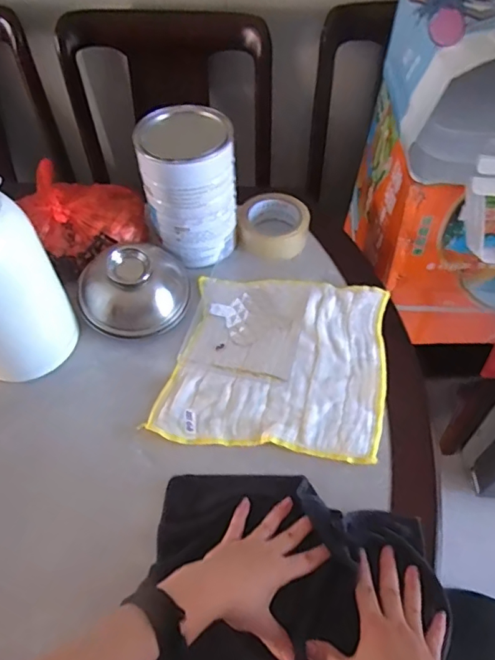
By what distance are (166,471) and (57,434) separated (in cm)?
14.8

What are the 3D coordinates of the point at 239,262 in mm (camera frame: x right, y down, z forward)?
(-12, -103, 756)

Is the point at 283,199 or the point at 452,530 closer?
the point at 283,199

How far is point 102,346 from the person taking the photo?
658 mm

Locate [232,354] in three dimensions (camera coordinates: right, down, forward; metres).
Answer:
(-0.019, 0.031, 0.650)

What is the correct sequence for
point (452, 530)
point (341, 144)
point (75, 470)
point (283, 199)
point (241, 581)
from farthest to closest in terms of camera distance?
point (452, 530) > point (341, 144) > point (283, 199) > point (75, 470) > point (241, 581)

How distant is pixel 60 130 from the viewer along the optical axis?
1082mm

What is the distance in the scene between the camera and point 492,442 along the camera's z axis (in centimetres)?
121.3

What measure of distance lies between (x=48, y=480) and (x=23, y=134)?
0.868 meters

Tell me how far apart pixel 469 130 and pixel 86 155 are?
2.679 ft

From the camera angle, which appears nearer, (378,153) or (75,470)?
(75,470)

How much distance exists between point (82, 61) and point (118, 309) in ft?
1.999

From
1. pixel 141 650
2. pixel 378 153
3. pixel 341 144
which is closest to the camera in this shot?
pixel 141 650

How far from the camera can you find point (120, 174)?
117.0cm

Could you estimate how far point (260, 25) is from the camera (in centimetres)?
88.7

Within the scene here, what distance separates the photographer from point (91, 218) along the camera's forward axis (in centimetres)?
71.6

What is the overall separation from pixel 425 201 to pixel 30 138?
885mm

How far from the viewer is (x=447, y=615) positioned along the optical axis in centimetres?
47.2

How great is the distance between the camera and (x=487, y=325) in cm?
98.4

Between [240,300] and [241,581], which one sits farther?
[240,300]

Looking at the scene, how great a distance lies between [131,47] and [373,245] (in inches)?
24.56

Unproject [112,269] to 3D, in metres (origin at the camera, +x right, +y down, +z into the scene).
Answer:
(-0.174, -0.079, 0.645)

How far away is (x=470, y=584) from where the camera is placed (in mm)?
1219
